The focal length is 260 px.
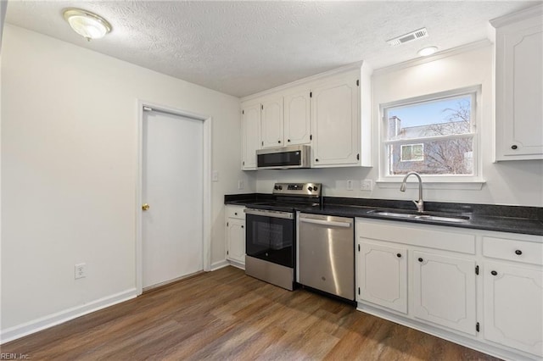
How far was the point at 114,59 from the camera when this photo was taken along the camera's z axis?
2.54 m

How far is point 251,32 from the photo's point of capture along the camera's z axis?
2.08 meters

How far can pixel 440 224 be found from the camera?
75.9 inches

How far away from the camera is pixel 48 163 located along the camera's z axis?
215cm

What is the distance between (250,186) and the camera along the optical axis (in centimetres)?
397

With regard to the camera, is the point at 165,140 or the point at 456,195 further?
the point at 165,140

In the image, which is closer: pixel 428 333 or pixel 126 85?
pixel 428 333

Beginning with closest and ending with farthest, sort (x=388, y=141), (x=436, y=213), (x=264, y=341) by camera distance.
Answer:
1. (x=264, y=341)
2. (x=436, y=213)
3. (x=388, y=141)

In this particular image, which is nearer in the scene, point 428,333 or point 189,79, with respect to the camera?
point 428,333

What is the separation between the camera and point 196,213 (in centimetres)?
332

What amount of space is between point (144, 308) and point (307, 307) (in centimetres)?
153

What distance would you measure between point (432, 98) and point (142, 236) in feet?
10.8

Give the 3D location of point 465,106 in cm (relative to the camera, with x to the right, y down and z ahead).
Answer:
(181, -69, 243)

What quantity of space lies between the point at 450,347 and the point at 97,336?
8.61 ft

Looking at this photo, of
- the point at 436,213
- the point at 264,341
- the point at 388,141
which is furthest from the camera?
the point at 388,141

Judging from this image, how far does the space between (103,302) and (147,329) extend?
2.20ft

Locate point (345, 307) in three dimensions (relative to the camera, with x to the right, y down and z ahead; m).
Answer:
(0.70, 1.19, 2.43)

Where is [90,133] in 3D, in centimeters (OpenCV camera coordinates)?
(-166, -43, 238)

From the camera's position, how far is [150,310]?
2393 mm

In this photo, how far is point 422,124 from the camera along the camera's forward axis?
2.67m

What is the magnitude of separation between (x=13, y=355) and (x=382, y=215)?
2.89m

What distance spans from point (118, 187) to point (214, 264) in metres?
1.56

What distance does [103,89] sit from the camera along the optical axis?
2.46m
